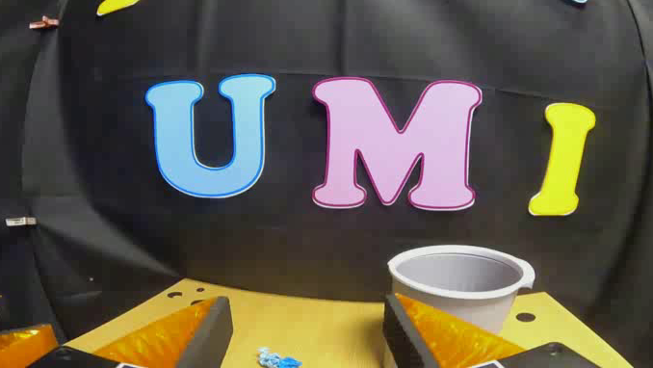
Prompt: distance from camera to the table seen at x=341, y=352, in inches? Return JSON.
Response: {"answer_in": 20.7}

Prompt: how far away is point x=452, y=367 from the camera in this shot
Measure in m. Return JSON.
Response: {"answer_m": 0.082}

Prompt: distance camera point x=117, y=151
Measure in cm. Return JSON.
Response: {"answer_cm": 63.9}

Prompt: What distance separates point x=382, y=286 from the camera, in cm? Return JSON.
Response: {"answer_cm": 70.9}

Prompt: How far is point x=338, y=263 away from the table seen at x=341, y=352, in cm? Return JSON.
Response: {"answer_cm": 24.1}

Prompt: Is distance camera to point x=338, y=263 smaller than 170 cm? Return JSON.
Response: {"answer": true}

